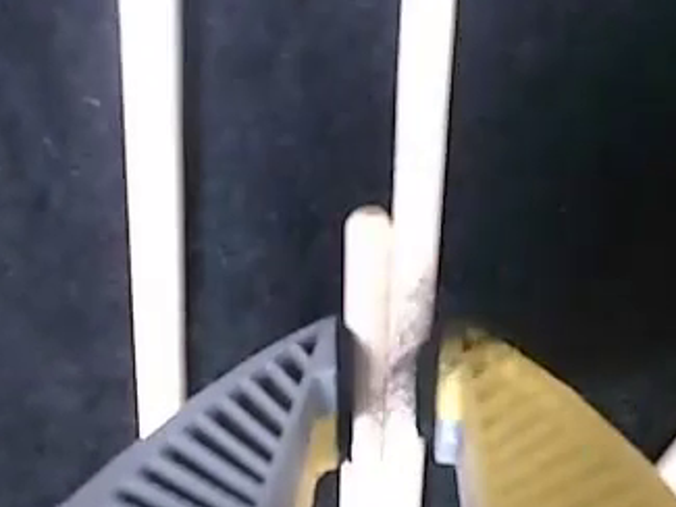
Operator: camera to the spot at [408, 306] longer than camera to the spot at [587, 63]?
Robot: yes
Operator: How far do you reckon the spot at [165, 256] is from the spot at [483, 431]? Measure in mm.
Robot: 43 millimetres
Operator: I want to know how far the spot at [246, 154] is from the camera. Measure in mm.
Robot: 108 millimetres
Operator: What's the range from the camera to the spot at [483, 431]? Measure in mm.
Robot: 105 millimetres
